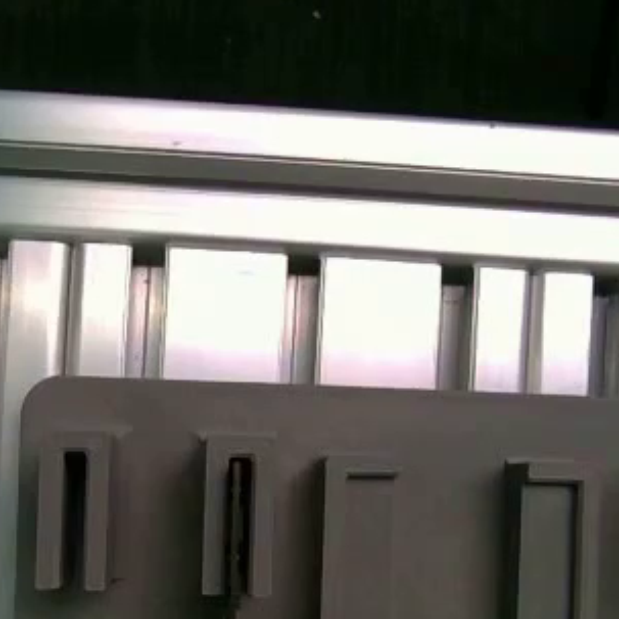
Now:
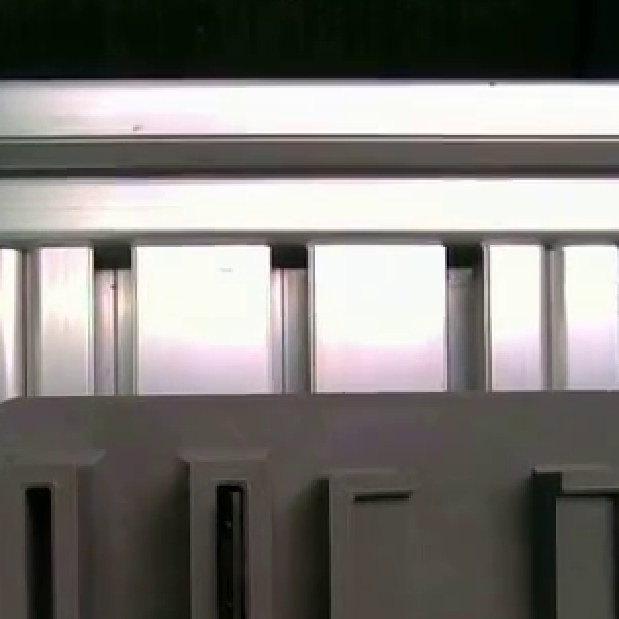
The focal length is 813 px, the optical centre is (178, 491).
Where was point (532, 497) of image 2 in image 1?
[502, 483]
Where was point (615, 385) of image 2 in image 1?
[582, 392]
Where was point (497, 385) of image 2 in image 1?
[478, 386]
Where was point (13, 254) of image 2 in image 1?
[61, 247]
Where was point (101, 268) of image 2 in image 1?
[137, 265]
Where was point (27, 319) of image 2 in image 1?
[70, 306]
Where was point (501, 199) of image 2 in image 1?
[492, 225]
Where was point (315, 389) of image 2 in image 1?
[319, 381]
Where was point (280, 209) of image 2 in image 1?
[299, 223]
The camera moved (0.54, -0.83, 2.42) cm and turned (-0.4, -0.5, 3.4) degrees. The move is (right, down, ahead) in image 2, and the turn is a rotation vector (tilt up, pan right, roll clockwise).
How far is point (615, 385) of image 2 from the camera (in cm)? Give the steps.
Match in image 1: (582, 392)
Lens distortion: small
Corrected for the turn = (582, 392) rotated by (0.4, 0.5, -3.4) degrees = (584, 362)
Parallax in x = 584 - 615 = -31 px
Pixels from centre = 584 - 178 = 406 px
Depth = (focal length · move right - pixels from centre · move ahead) / parallax = (813 · 0.54 - 406 · 2.42) / (-31) = (439.02 - 982.52) / (-31) = -543.5 / (-31) = 17.5 cm
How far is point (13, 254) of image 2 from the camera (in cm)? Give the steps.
Match in image 1: (61, 247)
Lens distortion: small
Corrected for the turn = (61, 247) rotated by (0.4, 0.5, -3.4) degrees = (54, 248)
Parallax in x = 54 - 13 = 41 px
Pixels from centre = 54 - 178 = -124 px
Depth = (focal length · move right - pixels from centre · move ahead) / parallax = (813 · 0.54 - (-124) · 2.42) / 41 = (439.02 - (-300.08)) / 41 = 739.1 / 41 = 18.0 cm
